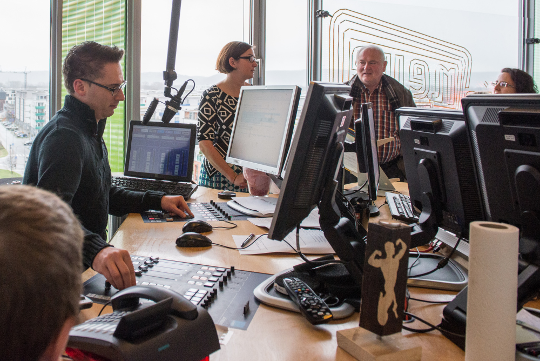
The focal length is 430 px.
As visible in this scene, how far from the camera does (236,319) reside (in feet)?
3.08

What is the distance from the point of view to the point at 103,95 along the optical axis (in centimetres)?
181

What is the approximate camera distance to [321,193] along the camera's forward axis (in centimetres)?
109

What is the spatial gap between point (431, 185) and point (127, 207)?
127 centimetres

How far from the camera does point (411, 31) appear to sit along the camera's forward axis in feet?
12.7

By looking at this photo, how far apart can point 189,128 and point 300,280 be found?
154 centimetres

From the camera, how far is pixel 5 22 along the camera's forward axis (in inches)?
98.4

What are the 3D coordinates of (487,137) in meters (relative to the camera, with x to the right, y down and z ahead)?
(0.49, -0.10, 0.98)

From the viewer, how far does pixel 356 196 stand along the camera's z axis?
1987mm

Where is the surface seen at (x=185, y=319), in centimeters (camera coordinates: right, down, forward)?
(-15, 24, 76)

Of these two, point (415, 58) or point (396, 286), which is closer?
point (396, 286)

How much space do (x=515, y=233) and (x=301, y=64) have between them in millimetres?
3492

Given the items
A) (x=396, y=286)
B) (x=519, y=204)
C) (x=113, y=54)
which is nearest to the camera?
(x=396, y=286)

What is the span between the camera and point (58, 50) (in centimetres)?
279

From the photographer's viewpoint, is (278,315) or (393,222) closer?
(393,222)

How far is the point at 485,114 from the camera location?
0.98 metres

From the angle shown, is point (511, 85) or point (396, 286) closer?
point (396, 286)

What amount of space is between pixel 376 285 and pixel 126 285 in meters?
0.62

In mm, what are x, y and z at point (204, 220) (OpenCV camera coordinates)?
(-272, 167, 1789)

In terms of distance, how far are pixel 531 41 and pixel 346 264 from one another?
13.7 feet

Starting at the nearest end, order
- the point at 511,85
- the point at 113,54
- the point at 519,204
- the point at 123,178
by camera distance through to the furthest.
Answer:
the point at 519,204
the point at 113,54
the point at 123,178
the point at 511,85

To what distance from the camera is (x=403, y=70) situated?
12.8 feet

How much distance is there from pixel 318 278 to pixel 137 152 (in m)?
1.68
